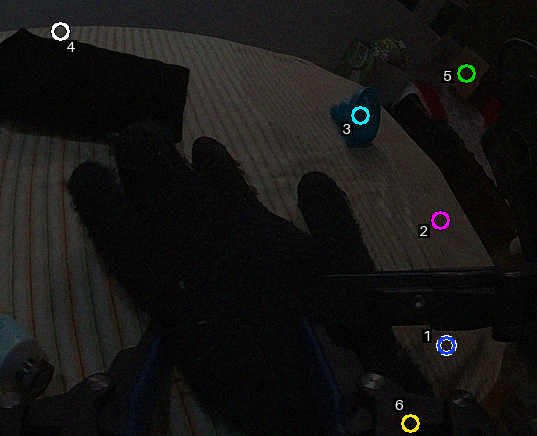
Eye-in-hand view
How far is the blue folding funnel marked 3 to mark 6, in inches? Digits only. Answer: 11.6
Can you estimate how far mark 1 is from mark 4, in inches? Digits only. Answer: 17.3
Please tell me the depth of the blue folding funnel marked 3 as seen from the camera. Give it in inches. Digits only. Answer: 11.9
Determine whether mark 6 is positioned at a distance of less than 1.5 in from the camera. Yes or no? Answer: no
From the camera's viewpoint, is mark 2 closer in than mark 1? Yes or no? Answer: no
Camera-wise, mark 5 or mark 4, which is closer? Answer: mark 4
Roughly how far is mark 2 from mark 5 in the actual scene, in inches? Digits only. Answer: 37.4
